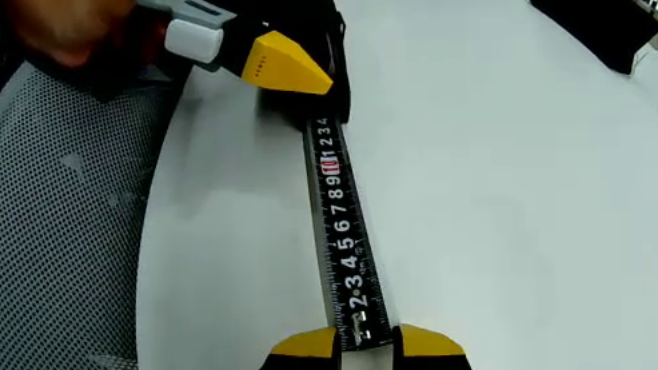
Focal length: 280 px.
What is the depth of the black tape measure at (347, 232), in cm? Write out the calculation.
True span ≈ 2.4 cm
Endpoints: (317, 239), (365, 228)
Span in pixels = sqrt((365 - 317)^2 + (239 - 228)^2) = 49 px
Distance = focal length * true span / span in pixels = 280 * 2.4 / 49 = 13.7 cm
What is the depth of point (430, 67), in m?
0.218
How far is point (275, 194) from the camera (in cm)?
15.9
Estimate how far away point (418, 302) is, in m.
0.127
